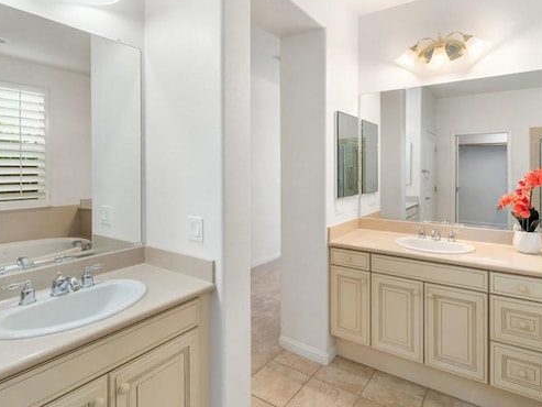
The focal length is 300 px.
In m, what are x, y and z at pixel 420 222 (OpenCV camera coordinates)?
(1.21, 0.15, 2.46)

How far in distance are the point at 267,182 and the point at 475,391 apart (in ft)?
11.5

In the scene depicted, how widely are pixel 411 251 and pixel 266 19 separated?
6.06ft

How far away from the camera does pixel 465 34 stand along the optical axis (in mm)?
2177

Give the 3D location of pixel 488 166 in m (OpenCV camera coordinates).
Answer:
(1.60, -0.27, 2.21)

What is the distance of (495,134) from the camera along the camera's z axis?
215 centimetres

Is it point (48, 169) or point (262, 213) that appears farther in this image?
point (262, 213)

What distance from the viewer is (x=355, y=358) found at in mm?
2316

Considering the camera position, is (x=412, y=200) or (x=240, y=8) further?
(x=412, y=200)

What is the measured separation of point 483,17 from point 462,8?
163 mm

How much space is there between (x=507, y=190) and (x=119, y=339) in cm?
250

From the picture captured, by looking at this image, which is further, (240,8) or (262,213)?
(262,213)

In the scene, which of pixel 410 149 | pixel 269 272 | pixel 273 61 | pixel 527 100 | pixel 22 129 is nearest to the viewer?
pixel 22 129

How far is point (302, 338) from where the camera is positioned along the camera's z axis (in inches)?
94.9

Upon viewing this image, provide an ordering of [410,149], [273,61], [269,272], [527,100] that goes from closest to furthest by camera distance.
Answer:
[527,100]
[410,149]
[273,61]
[269,272]

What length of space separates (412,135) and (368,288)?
50.8 inches

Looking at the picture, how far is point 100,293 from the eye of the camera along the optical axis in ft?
4.64

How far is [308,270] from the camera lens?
2.36 m

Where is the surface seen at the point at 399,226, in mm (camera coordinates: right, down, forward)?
(1079, 186, 2549)

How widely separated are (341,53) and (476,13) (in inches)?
38.4

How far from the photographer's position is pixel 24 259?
4.46 feet

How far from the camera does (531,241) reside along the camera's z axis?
6.23ft

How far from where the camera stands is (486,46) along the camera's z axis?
210cm
